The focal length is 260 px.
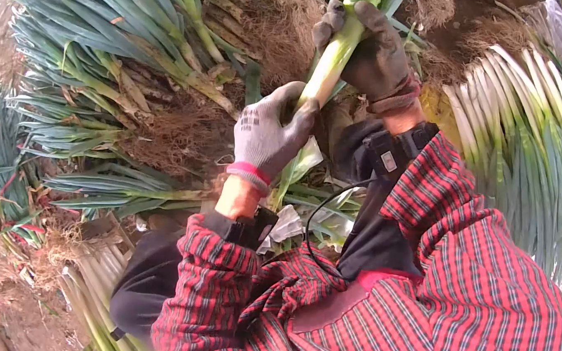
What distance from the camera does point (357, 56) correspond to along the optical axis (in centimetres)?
28.4

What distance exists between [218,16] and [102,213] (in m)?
0.829

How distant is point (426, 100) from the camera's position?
2.509 feet

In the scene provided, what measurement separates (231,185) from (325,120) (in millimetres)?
565

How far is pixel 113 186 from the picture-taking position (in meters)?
0.764

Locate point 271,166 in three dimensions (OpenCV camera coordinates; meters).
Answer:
(-0.011, -0.010, 0.281)

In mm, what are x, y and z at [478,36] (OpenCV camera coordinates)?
(709, -510, 606)

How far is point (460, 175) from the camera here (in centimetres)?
26.0

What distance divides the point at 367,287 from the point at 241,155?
22.0cm

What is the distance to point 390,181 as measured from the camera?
0.303m

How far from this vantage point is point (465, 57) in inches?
26.52

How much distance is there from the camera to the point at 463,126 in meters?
0.704

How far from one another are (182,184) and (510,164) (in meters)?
1.121

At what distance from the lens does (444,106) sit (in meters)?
0.756

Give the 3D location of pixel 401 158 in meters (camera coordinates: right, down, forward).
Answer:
(0.151, -0.022, 0.295)

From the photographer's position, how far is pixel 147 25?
1.677 ft
